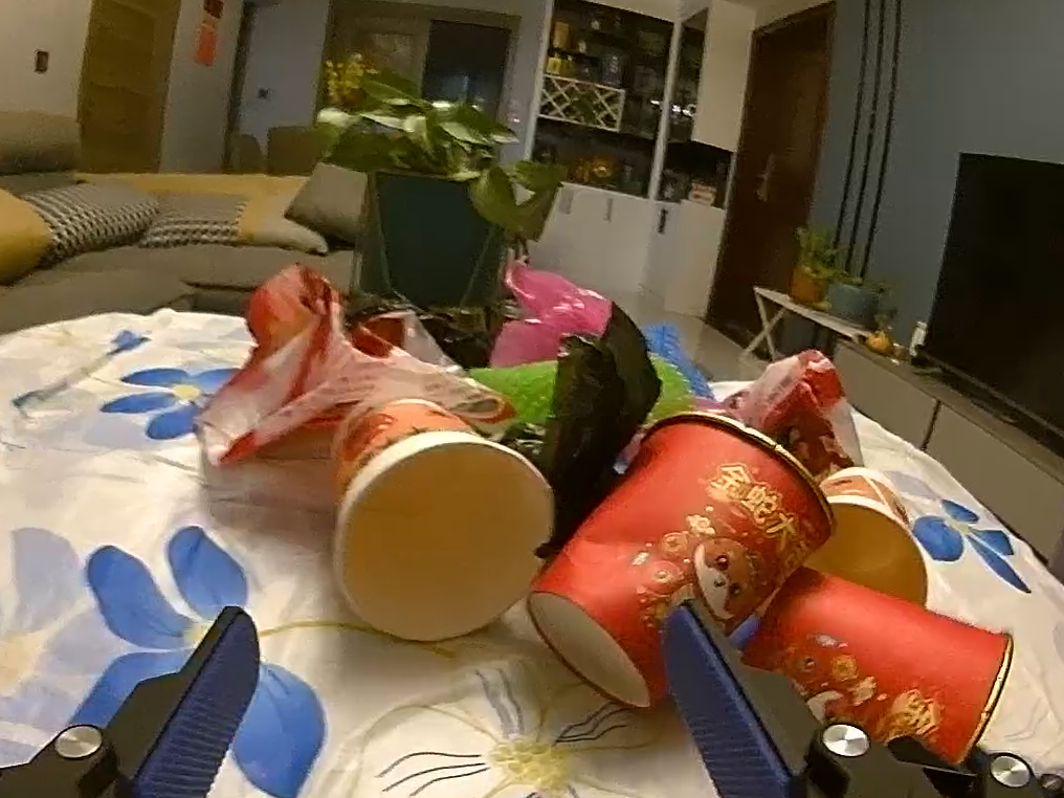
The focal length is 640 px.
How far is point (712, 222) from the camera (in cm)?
425.0
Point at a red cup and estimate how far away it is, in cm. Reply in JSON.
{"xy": [680, 561], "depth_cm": 18.3}
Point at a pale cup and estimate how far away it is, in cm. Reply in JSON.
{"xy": [439, 530], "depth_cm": 20.2}
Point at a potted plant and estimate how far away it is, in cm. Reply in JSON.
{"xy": [439, 205], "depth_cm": 66.8}
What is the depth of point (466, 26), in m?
4.276
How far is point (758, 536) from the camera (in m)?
0.185
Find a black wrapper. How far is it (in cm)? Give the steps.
Position in the image: (596, 404)
Endpoints: (546, 422), (630, 444)
Size in pixels = √((630 - 546)² + (444 - 422)²) = 87 px
Real size ≈ 3.3 cm
Depth = focal length · real size / size in pixels = 640 · 3.3 / 87 = 24.3 cm
